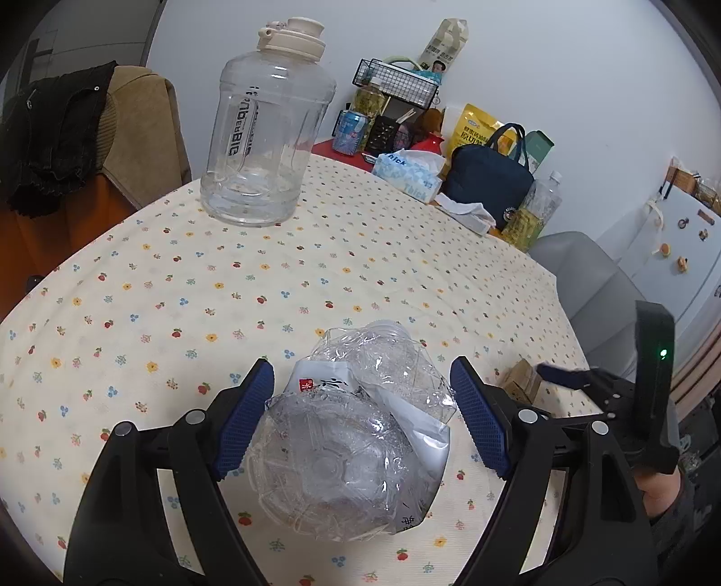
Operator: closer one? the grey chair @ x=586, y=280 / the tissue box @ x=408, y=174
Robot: The tissue box.
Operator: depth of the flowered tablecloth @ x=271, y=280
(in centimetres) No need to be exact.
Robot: Approximately 23 centimetres.
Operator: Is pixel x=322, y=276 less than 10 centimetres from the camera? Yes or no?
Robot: No.
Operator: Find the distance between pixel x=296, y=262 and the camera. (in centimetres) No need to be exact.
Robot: Approximately 26 centimetres.
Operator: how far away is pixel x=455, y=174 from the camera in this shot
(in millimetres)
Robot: Approximately 653 millimetres.
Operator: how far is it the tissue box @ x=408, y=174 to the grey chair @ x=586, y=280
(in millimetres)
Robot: Approximately 596 millimetres.
